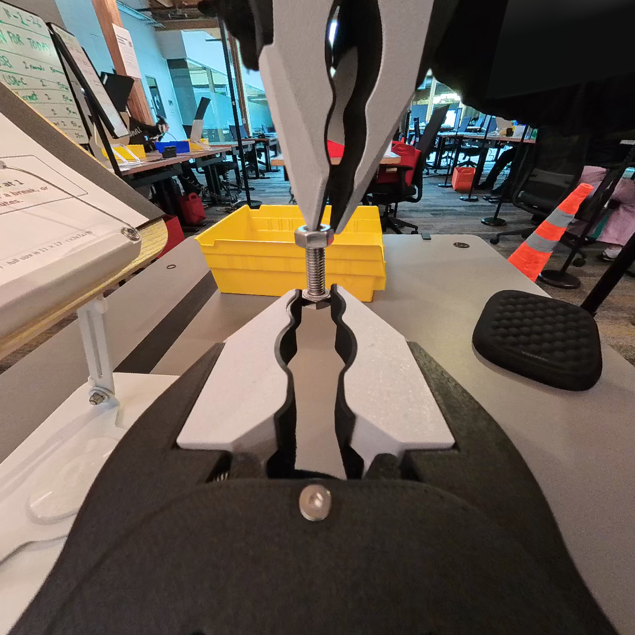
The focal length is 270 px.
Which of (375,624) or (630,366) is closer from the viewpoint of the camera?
(375,624)

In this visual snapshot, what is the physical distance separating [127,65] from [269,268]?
15.050ft

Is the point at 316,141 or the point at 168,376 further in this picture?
the point at 168,376

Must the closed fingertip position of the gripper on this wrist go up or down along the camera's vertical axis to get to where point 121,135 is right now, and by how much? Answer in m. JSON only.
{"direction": "up", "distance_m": 0.731}

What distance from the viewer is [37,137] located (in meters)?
0.20

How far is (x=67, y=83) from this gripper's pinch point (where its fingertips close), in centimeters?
134.8

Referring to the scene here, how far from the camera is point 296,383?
305mm

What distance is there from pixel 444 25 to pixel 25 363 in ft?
1.69

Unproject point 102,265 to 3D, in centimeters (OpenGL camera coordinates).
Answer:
(-13.6, 3.3, -16.8)

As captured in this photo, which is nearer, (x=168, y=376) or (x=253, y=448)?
(x=253, y=448)

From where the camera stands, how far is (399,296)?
449mm

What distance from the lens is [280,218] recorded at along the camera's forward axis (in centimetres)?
56.8

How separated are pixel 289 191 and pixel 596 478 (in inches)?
187.86

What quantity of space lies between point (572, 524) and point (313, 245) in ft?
0.88

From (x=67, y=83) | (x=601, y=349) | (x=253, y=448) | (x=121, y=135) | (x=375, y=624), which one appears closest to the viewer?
(x=375, y=624)

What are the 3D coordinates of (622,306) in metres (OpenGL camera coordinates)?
(1.871, 0.066, -1.632)

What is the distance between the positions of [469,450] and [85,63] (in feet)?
5.46

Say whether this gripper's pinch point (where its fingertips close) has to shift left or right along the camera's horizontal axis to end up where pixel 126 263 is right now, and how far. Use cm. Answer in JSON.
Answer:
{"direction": "left", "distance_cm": 13.9}

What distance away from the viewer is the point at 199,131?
2.99m

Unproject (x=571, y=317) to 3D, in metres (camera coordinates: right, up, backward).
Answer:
(0.339, -0.001, -0.355)

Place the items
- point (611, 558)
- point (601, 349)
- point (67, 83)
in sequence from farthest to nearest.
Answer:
point (67, 83) > point (601, 349) > point (611, 558)

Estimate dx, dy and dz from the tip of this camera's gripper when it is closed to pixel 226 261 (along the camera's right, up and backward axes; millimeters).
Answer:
(-145, 73, -270)

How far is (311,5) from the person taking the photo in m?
0.09

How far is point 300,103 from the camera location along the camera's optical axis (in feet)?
0.31

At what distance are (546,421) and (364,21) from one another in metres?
0.33

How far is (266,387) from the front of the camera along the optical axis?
0.08m

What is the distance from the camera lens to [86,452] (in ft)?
0.76
